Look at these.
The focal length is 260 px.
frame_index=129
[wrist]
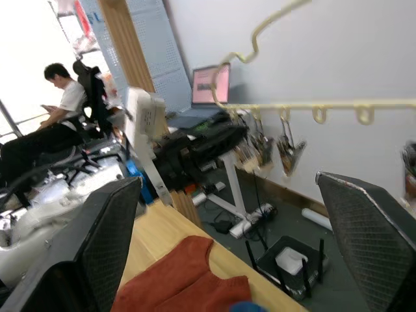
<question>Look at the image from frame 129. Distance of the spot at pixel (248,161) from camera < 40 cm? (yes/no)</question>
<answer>yes</answer>
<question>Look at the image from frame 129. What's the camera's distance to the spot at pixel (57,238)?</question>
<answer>It's 6.4 cm away.</answer>
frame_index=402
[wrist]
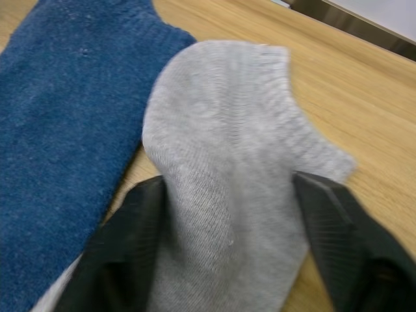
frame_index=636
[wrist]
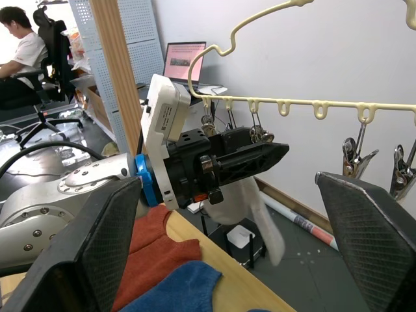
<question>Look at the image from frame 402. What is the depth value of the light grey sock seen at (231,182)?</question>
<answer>The light grey sock seen at (231,182) sits about 9.7 cm away.</answer>
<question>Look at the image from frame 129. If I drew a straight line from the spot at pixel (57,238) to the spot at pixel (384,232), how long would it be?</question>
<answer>Roughly 8.6 cm in a straight line.</answer>
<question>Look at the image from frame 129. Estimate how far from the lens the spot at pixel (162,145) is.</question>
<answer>The spot at pixel (162,145) sits about 25.9 cm away.</answer>
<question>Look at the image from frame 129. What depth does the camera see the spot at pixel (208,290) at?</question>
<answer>37.3 cm from the camera.</answer>
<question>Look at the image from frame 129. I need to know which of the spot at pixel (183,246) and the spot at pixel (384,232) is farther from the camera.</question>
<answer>That's the spot at pixel (183,246).</answer>
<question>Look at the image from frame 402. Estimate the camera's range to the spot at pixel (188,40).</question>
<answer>13.5 cm or so.</answer>
